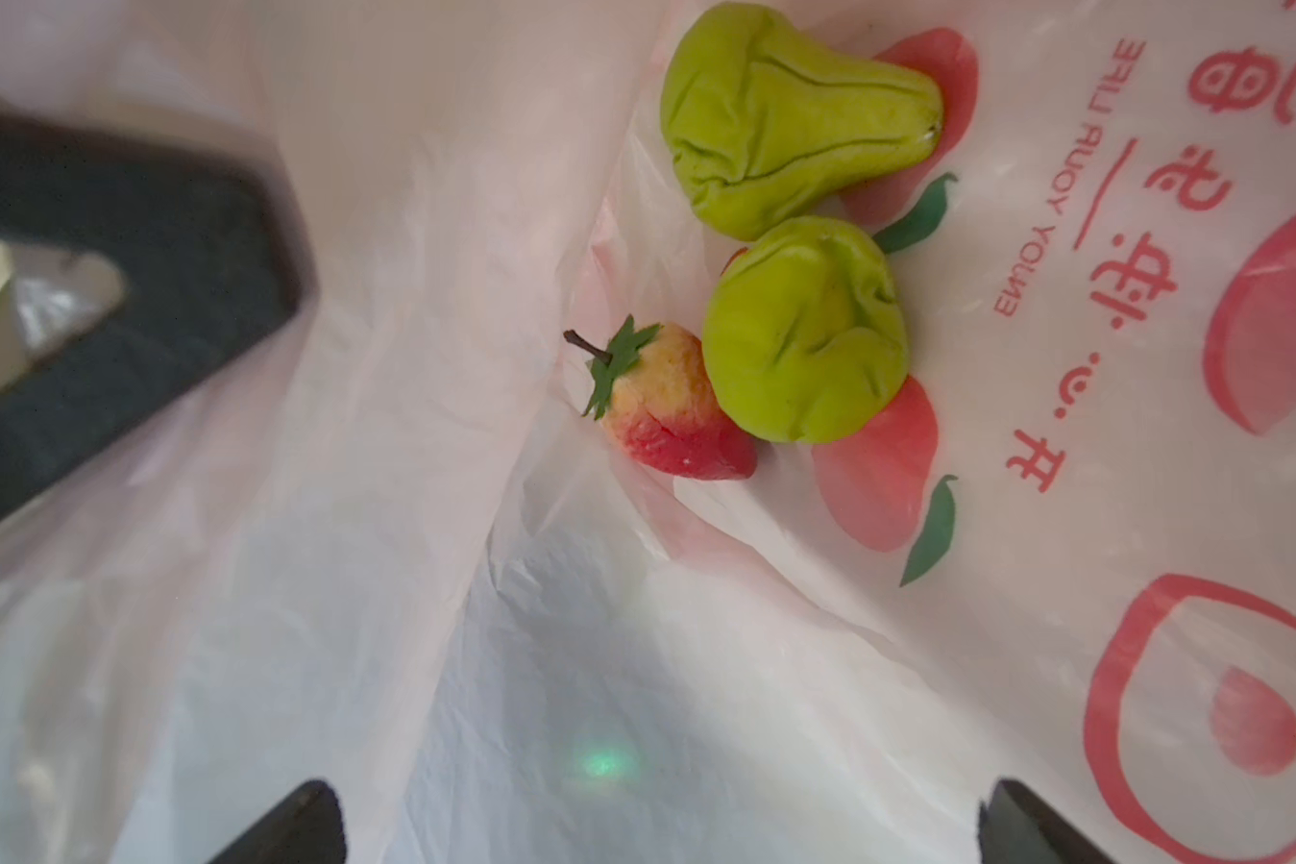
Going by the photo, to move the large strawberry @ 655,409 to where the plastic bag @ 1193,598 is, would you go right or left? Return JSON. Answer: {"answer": "right"}
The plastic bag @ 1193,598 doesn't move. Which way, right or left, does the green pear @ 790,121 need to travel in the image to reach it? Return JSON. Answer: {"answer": "right"}
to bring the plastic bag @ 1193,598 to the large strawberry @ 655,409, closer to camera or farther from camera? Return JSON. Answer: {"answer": "farther"}
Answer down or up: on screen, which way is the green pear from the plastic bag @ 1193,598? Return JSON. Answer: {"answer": "up"}
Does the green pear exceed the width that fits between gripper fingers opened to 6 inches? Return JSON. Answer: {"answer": false}
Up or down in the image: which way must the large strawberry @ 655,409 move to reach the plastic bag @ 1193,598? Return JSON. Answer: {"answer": "down"}
